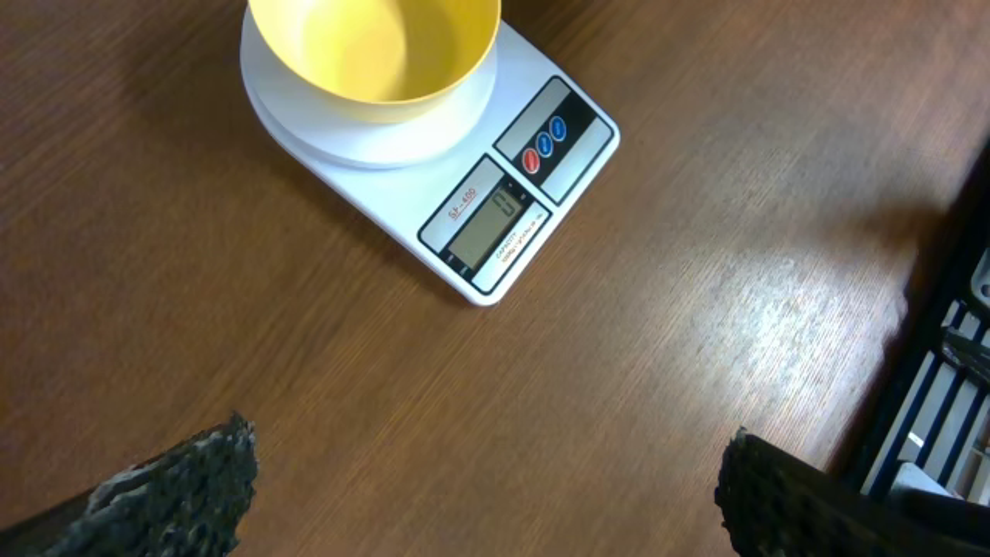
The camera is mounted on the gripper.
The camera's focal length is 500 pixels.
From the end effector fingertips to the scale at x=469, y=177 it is 22.5cm.
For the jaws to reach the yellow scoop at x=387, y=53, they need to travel 6.1cm to the left, 6.2cm up and 23.9cm forward.
